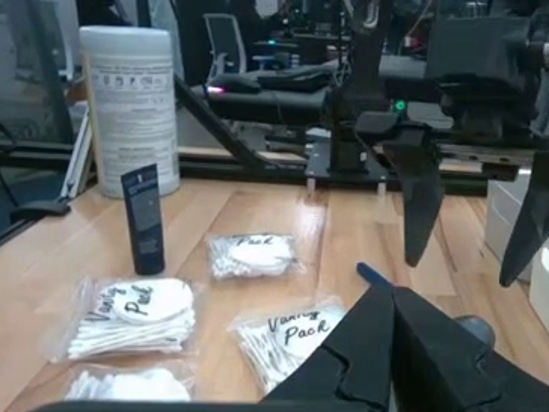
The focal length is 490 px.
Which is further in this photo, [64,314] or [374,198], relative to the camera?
[374,198]

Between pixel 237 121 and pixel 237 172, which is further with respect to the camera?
pixel 237 121

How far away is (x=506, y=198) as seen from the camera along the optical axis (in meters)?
0.488

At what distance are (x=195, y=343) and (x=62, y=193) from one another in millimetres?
386

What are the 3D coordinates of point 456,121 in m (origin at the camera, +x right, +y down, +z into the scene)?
(0.115, -0.053, 0.295)

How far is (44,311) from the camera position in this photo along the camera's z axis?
0.426 meters

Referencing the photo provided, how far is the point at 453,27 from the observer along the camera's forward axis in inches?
9.95

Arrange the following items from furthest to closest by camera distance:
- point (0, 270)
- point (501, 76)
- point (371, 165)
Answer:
point (371, 165) > point (0, 270) > point (501, 76)

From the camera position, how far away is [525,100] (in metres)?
0.261

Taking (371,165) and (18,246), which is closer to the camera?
(18,246)

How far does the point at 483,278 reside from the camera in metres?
0.473

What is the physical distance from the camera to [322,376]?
0.209 ft

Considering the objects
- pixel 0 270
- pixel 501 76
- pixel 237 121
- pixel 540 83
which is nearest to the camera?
pixel 501 76

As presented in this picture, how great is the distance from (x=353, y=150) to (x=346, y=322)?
0.668m

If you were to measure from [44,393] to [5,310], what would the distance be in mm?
125

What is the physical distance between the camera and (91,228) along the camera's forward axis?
589 mm

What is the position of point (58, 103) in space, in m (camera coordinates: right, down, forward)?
(-0.494, -0.238, 1.230)

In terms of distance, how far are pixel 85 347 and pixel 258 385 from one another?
0.125 meters

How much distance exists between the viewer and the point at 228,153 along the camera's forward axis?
0.816 metres

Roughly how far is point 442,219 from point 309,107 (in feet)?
1.853

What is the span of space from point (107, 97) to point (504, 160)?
49.6 cm

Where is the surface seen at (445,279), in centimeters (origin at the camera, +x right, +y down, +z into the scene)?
(17.3, 7.5, 47.1)

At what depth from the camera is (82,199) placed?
0.680m
